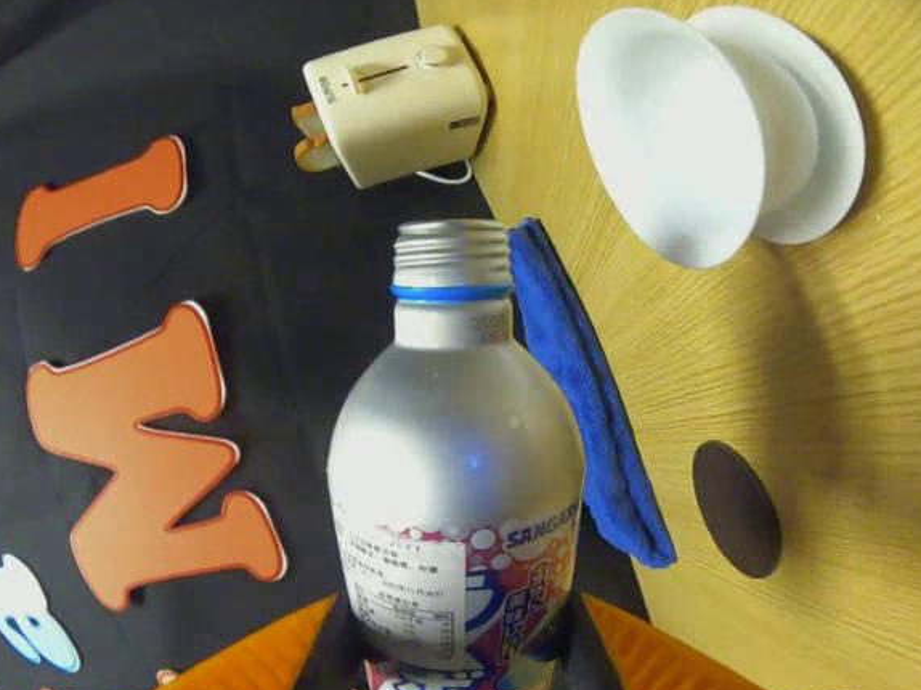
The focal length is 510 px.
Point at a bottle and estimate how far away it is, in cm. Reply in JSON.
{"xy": [454, 443], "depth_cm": 9.3}
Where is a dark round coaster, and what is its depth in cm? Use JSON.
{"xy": [740, 512], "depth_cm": 24.5}
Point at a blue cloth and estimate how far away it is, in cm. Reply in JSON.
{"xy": [554, 315], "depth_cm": 41.8}
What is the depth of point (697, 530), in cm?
31.8
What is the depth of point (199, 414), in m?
0.527
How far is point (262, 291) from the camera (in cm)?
56.4
